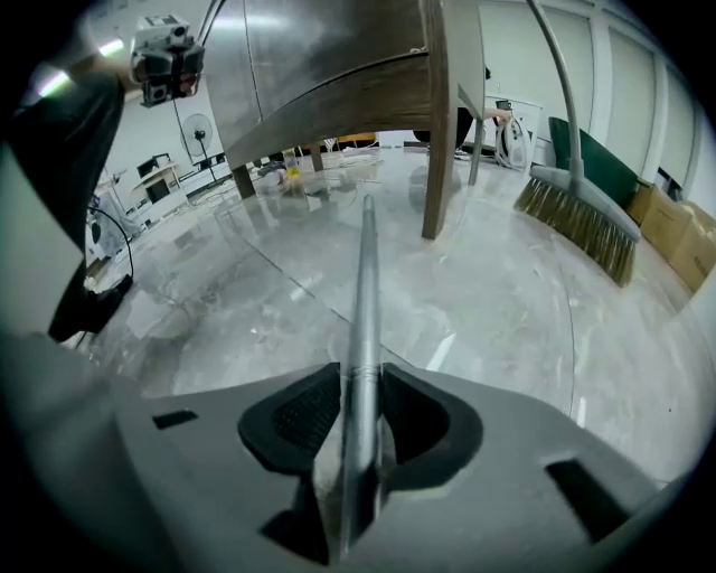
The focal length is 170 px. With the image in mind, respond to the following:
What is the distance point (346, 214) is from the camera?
30.7 centimetres

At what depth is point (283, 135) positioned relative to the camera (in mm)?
250

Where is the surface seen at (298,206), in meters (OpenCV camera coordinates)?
(-0.151, -0.182, 0.382)

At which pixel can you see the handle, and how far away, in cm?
(364,279), 15.5 cm

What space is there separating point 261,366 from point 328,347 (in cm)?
5.9

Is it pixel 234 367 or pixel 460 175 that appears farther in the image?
pixel 460 175

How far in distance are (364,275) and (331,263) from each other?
0.197 feet

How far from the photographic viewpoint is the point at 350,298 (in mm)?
160

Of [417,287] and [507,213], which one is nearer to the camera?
[417,287]

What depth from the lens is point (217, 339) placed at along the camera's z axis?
0.444ft

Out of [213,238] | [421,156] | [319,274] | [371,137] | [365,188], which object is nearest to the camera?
[319,274]

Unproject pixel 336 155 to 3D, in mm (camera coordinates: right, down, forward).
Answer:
(-237, -1280, 1477)

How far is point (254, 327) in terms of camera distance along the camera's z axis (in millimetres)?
145

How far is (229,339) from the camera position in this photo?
13.5 centimetres

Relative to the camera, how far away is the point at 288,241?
10.12 inches

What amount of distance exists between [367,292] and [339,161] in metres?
1.182

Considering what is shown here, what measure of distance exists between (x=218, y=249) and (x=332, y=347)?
328mm

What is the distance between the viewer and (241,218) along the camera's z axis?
1.296 feet
